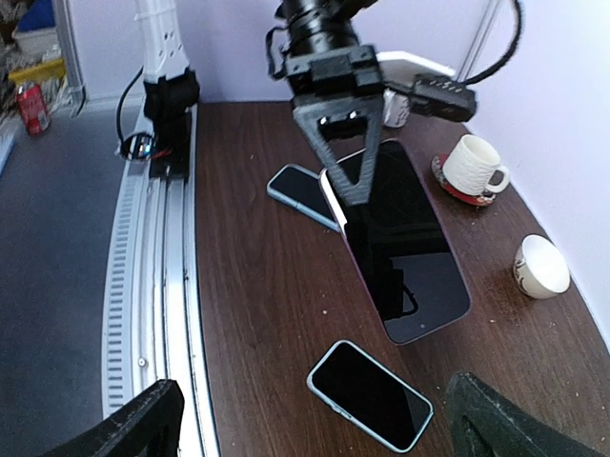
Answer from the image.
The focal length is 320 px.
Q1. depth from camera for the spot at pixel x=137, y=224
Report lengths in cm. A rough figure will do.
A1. 43 centimetres from the camera.

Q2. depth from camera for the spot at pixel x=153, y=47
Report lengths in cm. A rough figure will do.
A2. 38 centimetres from the camera.

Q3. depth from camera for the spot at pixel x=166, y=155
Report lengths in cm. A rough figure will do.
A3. 52 centimetres from the camera.

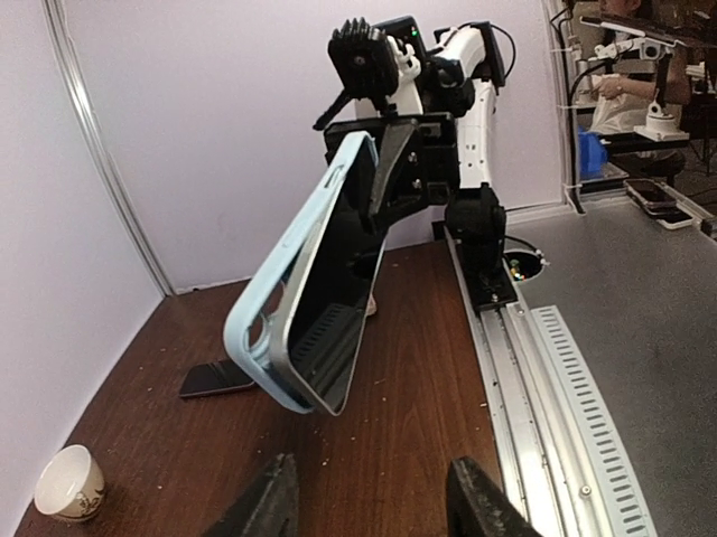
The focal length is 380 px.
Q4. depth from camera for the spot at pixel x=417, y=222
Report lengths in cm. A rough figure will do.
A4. 77 centimetres from the camera.

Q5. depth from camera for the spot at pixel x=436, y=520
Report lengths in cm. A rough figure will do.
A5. 30 centimetres from the camera.

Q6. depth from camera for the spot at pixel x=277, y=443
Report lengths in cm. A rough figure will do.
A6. 42 centimetres from the camera.

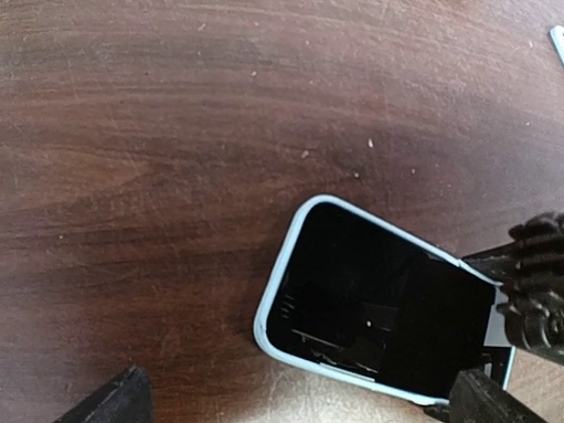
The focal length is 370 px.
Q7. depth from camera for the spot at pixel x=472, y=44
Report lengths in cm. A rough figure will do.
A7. 25 centimetres from the camera.

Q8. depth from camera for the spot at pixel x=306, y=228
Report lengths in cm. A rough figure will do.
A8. 16 centimetres from the camera.

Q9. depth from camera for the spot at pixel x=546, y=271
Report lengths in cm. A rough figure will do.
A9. 7 centimetres from the camera.

